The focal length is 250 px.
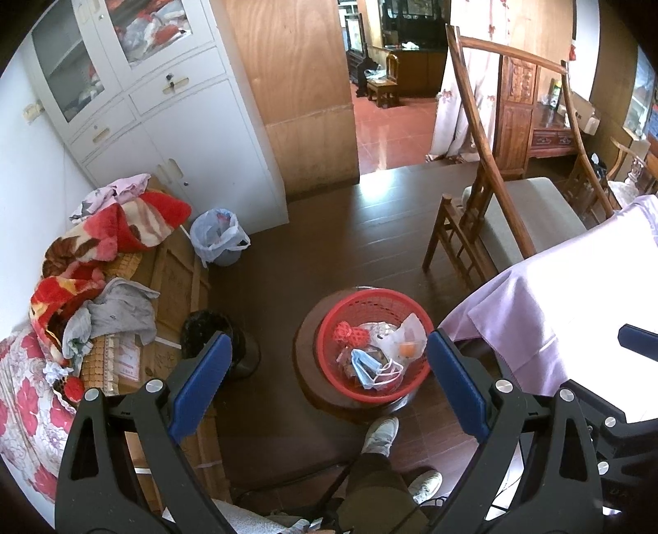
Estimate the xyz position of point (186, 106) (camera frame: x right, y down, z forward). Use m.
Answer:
(-0.531, -0.583, 0.694)

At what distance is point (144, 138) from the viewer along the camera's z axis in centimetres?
71.7

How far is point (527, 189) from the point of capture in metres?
0.641

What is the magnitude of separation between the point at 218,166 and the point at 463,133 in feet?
5.416

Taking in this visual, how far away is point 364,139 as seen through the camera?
2121 millimetres

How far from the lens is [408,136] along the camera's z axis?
2092 millimetres

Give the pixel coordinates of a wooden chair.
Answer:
[513, 197]

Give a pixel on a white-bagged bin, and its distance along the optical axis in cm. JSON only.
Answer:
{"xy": [217, 238], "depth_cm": 116.9}

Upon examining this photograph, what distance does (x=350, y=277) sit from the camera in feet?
3.791

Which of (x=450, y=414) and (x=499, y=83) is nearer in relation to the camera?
(x=499, y=83)

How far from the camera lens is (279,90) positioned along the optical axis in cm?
106.9

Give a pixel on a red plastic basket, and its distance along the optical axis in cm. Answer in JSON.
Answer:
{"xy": [329, 316], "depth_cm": 44.9}

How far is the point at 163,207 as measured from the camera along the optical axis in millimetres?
749

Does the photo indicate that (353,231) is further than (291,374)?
Yes

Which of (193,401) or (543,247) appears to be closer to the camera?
(193,401)

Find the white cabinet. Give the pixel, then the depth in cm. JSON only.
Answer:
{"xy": [164, 123], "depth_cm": 70.8}

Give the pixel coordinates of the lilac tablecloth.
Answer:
(554,296)

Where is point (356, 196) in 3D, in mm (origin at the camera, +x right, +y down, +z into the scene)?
(157, -397, 1466)

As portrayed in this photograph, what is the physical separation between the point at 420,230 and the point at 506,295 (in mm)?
1067

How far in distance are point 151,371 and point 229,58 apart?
1.067 m

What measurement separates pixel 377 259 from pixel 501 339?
37.42 inches

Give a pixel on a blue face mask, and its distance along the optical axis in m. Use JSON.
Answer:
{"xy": [367, 366], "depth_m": 0.423}

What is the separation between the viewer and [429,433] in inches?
28.77
